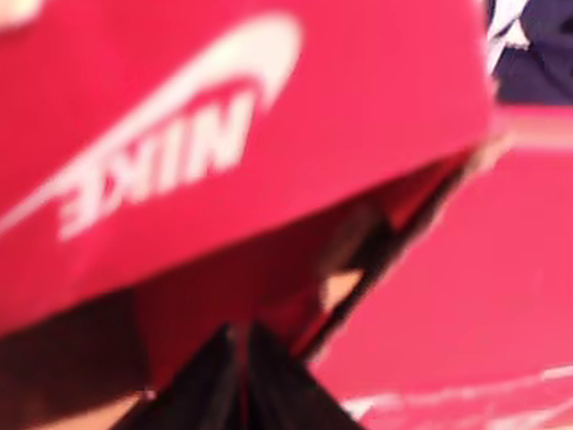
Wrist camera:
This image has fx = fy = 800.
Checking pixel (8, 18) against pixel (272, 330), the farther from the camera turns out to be pixel (272, 330).
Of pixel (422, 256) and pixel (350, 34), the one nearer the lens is pixel (350, 34).
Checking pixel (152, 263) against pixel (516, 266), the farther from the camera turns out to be pixel (516, 266).
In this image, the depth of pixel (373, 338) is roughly one hundred twenty-four millimetres.
